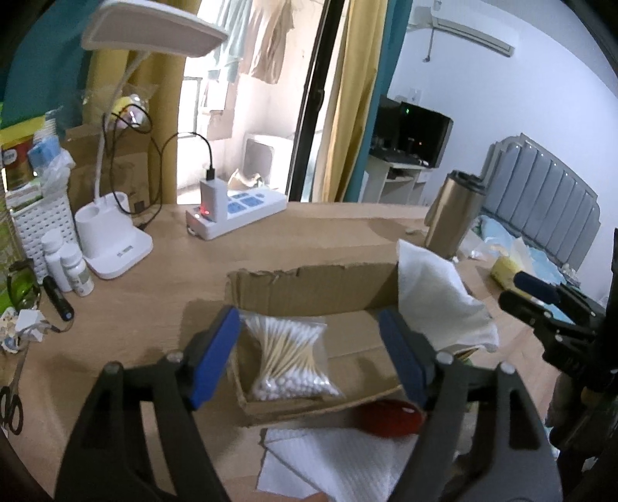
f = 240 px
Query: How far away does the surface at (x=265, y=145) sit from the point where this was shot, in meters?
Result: 2.185
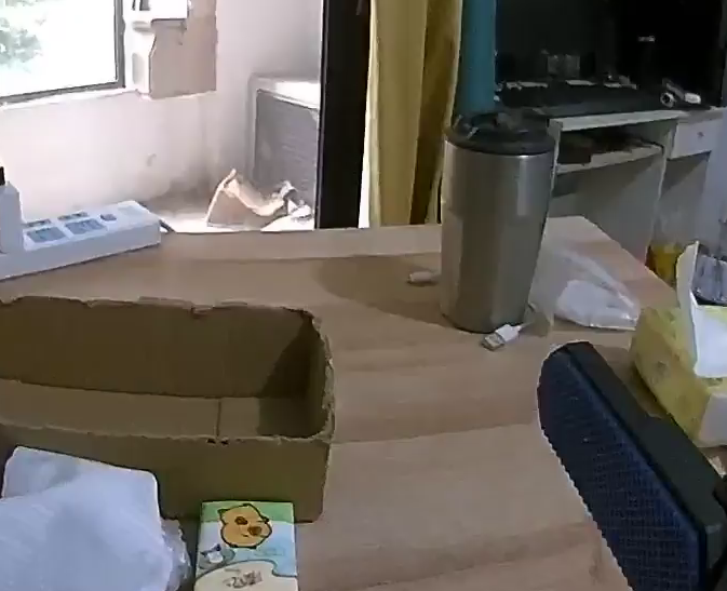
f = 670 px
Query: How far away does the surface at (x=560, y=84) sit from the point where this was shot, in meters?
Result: 1.644
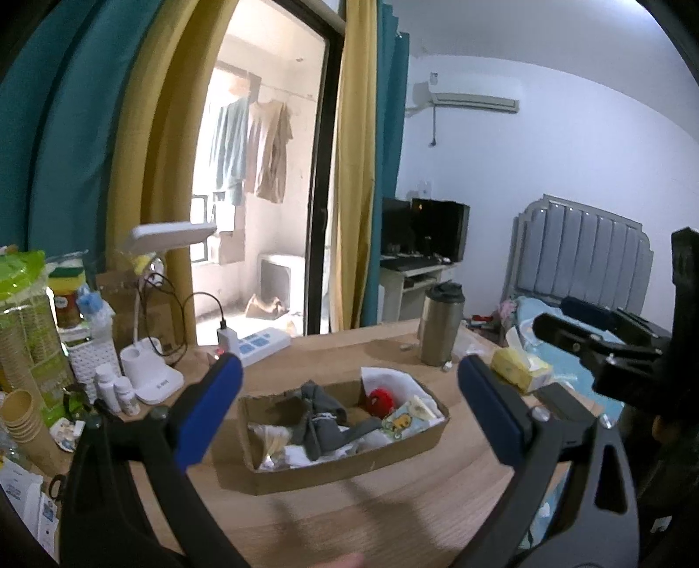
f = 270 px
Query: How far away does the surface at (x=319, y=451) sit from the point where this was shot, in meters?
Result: 0.259
